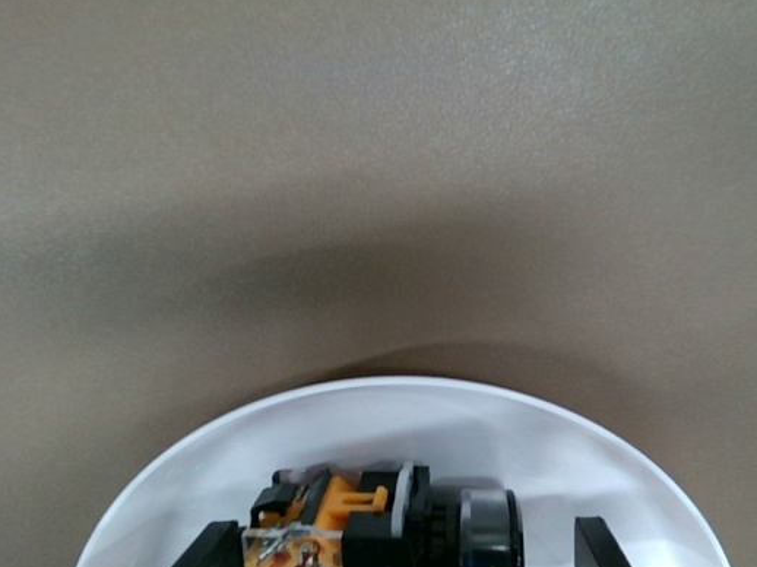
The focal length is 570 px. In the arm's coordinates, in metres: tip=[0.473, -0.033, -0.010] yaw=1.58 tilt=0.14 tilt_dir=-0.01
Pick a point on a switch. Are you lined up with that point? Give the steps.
Switch: pixel (390, 554)
Where the gripper would land: (407, 528)
Error right in the image ≈ -0.002 m
Error up in the image ≈ 0.014 m, after correcting for the viewing angle (in raw pixels, the point is below the landing spot)
Image right, in the arm's axes = (cos(yaw), sin(yaw)) = (cos(1.58), sin(1.58)) = (-0.009, 1.000)
Image up, in the arm's axes = (-sin(yaw), cos(yaw)) = (-1.000, -0.009)
Move = error right × image right + error up × image up = -0.002 × (-0.009, 1.000) + 0.014 × (-1.000, -0.009) = (-0.014, -0.002) m
New position = tip + move = (0.473, -0.033) + (-0.014, -0.002) = (0.459, -0.035) m
Length of the move = √((-0.014)² + (-0.002)²) = 0.014 m
Lined up (within 0.02 m)? 0.014 < 0.02, so yes
